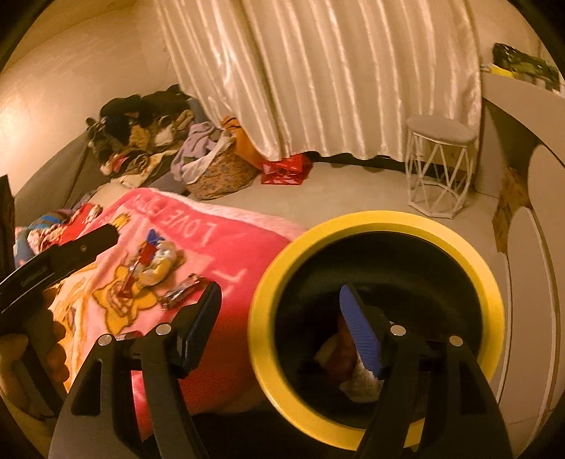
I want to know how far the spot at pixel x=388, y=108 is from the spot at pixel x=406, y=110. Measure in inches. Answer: About 4 inches apart.
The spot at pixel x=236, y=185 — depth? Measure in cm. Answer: Somewhere near 153 centimeters.
